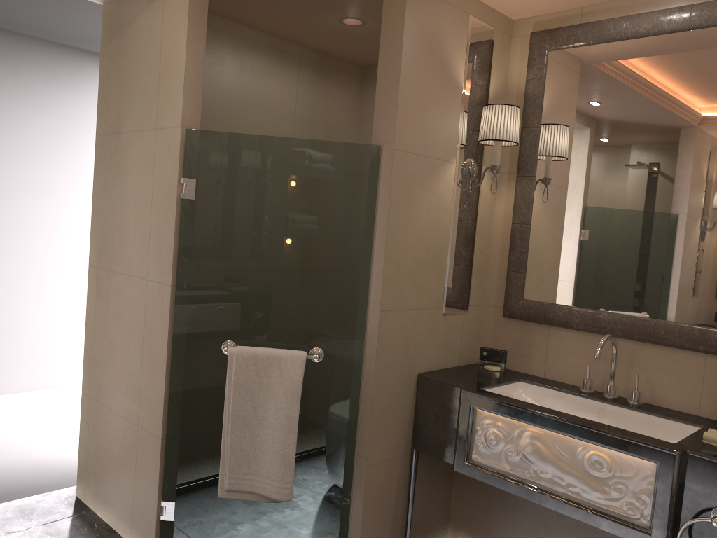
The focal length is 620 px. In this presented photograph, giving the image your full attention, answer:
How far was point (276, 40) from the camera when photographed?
351 cm

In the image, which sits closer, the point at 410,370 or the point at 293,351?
the point at 293,351

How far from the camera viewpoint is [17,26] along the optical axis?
169 inches

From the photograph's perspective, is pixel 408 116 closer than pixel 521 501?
Yes

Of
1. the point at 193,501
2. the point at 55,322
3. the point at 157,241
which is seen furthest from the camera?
the point at 193,501

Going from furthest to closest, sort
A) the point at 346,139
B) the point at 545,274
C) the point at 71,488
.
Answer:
the point at 346,139
the point at 71,488
the point at 545,274

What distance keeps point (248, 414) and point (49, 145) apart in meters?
3.30

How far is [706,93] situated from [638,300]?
825 mm

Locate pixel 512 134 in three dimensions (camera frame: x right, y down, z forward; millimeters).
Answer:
(652, -567, 2623)

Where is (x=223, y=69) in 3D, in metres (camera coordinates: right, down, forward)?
(-0.71, -1.06, 3.29)

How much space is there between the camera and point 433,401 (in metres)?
2.62

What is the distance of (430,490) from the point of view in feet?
9.35

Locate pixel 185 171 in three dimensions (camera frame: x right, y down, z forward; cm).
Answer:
(-153, -85, 547)

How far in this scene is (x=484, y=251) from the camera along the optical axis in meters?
2.96

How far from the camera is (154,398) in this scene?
258cm

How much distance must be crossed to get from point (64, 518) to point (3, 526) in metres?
0.24

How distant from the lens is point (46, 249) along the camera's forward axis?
4.76m

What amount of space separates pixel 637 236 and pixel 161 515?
7.39ft

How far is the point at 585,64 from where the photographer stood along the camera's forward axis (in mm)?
2673

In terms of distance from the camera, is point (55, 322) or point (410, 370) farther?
point (55, 322)

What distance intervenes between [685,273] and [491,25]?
1365mm

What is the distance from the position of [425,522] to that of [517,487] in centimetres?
72

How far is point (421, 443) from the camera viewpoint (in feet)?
8.74
